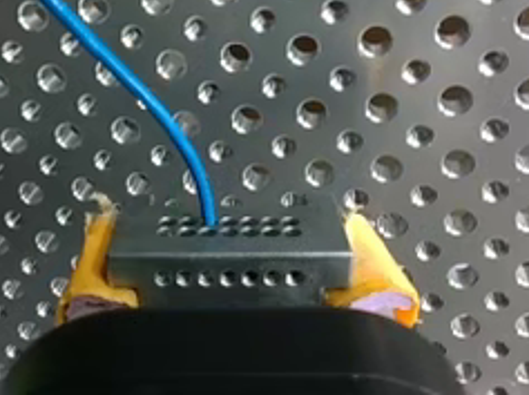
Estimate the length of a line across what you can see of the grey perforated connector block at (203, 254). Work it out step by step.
Actual size ≈ 4.0 cm
Edges: (109, 258), (348, 250)
Size in pixels = sqrt((348 - 109)^2 + (258 - 250)^2) = 239 px
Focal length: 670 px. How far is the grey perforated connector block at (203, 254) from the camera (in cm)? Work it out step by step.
Depth = focal length * actual size / size in pixels = 670 * 4.0 / 239 = 11.2 cm
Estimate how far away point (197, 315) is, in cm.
8.5
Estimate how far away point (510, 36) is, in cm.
18.1
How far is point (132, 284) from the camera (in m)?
0.11
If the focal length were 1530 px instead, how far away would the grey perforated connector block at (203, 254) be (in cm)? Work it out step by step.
Depth = focal length * actual size / size in pixels = 1530 * 4.0 / 239 = 25.6 cm
